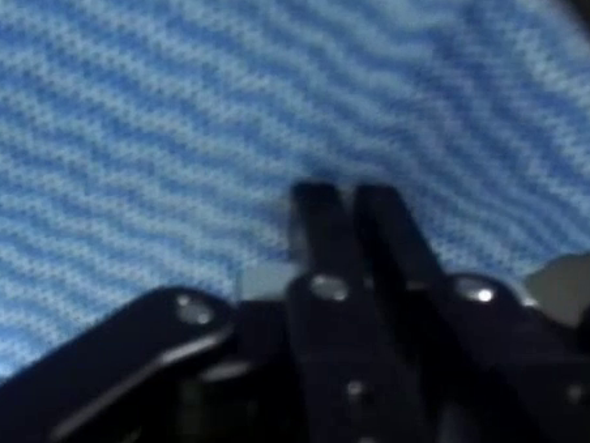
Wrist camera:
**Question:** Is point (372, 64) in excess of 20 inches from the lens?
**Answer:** No

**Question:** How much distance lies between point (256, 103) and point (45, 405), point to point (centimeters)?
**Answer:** 7.8 centimeters

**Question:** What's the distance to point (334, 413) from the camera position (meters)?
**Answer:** 0.097 meters

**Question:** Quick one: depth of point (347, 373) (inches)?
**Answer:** 4.1 inches

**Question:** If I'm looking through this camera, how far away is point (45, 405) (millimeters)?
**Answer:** 101 millimeters

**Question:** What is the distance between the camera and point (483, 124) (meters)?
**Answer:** 0.164 meters

